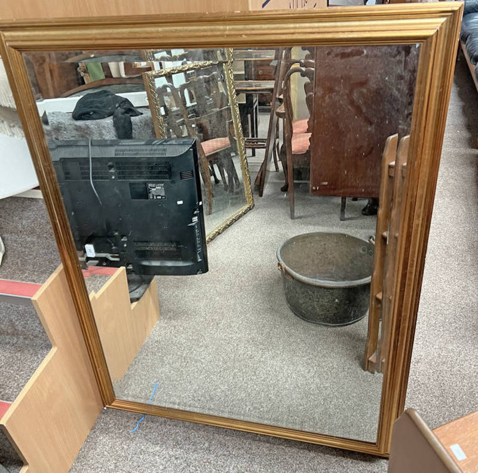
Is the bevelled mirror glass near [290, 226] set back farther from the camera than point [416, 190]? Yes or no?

yes

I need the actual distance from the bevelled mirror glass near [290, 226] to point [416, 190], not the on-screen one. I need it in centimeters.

36.2

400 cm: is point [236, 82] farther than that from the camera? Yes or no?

no

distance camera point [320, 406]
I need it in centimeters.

188.3

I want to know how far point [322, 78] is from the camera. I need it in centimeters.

149.4

